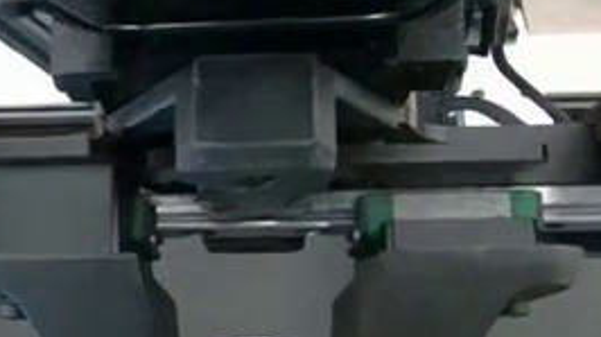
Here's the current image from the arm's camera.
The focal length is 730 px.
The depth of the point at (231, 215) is 128 millimetres.
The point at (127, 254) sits 105 millimetres from the camera.
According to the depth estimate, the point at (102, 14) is 81 millimetres from the camera.
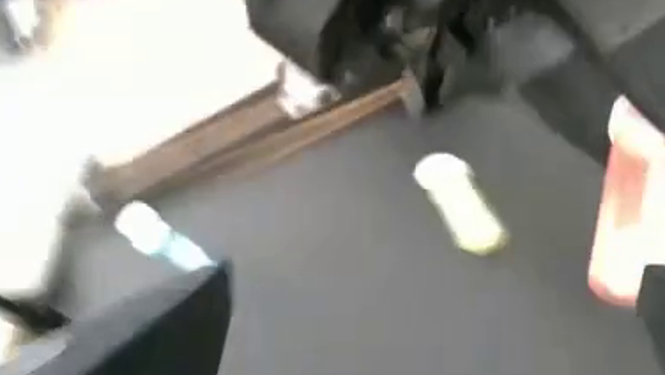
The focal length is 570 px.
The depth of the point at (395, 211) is 386 millimetres.
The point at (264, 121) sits 504 millimetres from the camera.
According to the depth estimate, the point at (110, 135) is 623 millimetres from the camera.
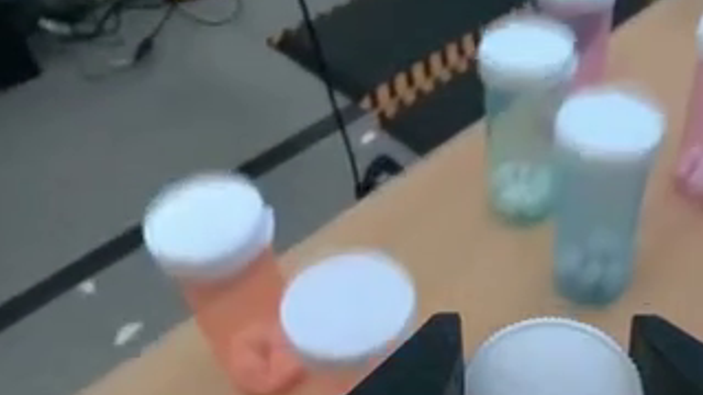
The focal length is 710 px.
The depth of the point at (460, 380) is 91 millimetres.
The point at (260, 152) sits 1853 millimetres from the camera.
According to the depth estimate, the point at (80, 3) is 2488 millimetres from the camera.
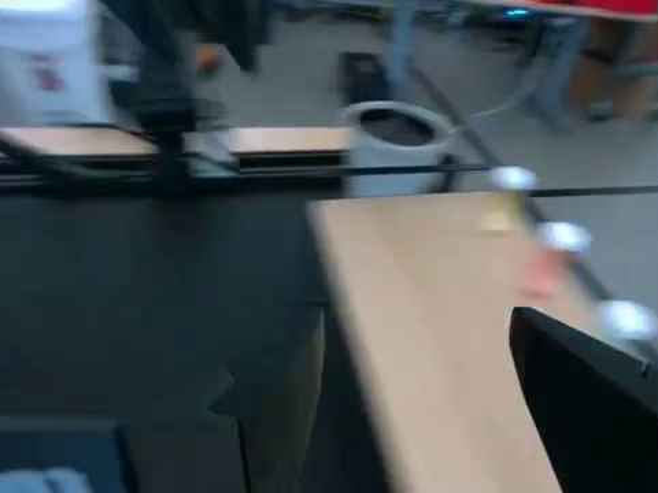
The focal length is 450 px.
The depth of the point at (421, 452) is 251 millimetres.
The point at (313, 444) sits 400 millimetres from the camera.
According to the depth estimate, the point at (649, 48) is 2856 millimetres from the camera.
